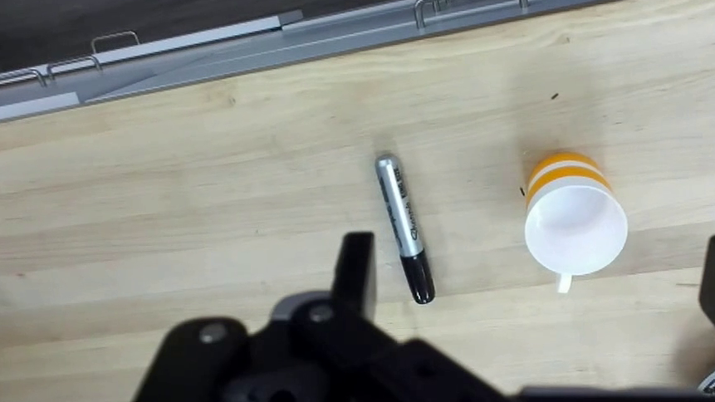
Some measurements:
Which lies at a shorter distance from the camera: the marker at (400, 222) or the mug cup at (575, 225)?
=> It's the mug cup.
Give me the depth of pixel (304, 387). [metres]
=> I'd say 0.117 m.
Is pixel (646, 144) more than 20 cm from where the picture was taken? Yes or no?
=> Yes
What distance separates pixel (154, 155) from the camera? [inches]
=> I'd estimate 22.8 in.
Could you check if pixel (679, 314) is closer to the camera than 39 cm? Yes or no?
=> No
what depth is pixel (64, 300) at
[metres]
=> Around 0.671 m.
